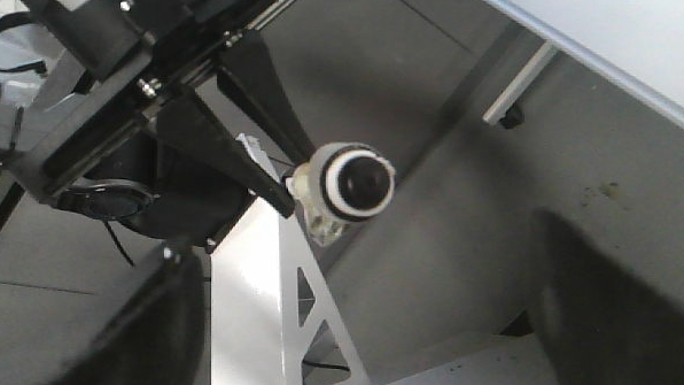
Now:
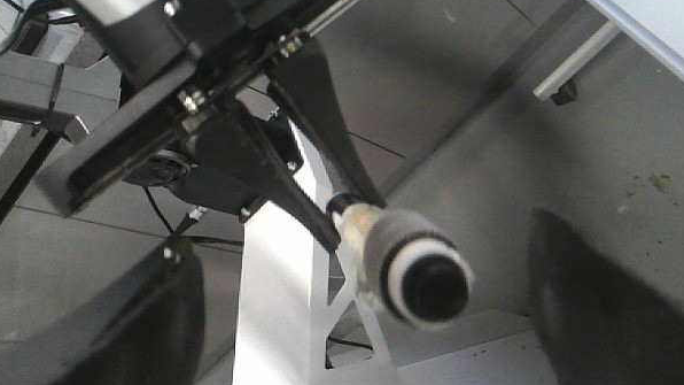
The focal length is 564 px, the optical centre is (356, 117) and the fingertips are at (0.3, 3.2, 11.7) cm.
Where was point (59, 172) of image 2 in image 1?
[32, 162]
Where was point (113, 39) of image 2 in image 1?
[75, 37]
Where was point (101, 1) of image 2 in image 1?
out of view
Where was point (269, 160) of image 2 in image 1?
[224, 136]
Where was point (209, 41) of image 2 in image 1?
[161, 31]
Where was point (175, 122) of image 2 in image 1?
[136, 113]
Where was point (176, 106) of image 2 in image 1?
[136, 96]
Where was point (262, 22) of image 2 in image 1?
[207, 18]
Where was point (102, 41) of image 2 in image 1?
[65, 42]
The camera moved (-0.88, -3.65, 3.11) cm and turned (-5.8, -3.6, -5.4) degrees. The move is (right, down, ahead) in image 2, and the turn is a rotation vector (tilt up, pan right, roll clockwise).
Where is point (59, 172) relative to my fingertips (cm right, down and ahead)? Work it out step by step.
Same point in image 1: (32, 162)
Lens distortion: small
Corrected for the turn = (32, 162) rotated by (5.8, 3.6, 5.4) degrees = (78, 76)
Disparity in y = 76 - 172 = -96 px
Pixels from centre = 76 - 117 = -41 px
Depth = (focal length × move down - pixels from centre × move ahead) / disparity = (564 × (-3.65) - (-41) × 3.11) / (-96) = (-2058.6 - (-127.51)) / (-96) = -1931.09 / (-96) = 20.1 cm
Right of the camera = (x - centre x) × depth / focal length = (59 - 356) × 20.1 / 564 = -10.6 cm
Down from the camera = (y - centre y) × depth / focal length = (172 - 117) × 20.1 / 564 = 2.0 cm
From the fingertips = (right, down, depth) - fingertips = (-10.6, 2.0, 20.1) - (0.3, 3.2, 11.7) = (-10.9, -1.2, 8.4) cm
Would closing now pinch that exact spot? no
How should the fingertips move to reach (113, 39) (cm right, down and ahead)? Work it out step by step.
Same point in image 1: (75, 37)
Lens distortion: small
Corrected for the turn = (75, 37) rotated by (5.8, 3.6, 5.4) degrees = (124, -44)
Disparity in y = -44 - 39 = -83 px
Pixels from centre = -44 - 117 = -161 px
Depth = (focal length × move down - pixels from centre × move ahead) / disparity = (564 × (-3.65) - (-161) × 3.11) / (-83) = (-2058.6 - (-500.71)) / (-83) = -1557.89 / (-83) = 18.8 cm
Right of the camera = (x - centre x) × depth / focal length = (113 - 356) × 18.8 / 564 = -8.1 cm
Down from the camera = (y - centre y) × depth / focal length = (39 - 117) × 18.8 / 564 = -2.6 cm
From the fingertips = (right, down, depth) - fingertips = (-8.1, -2.6, 18.8) - (0.3, 3.2, 11.7) = (-8.4, -5.8, 7.1) cm
Would closing now pinch that exact spot? no
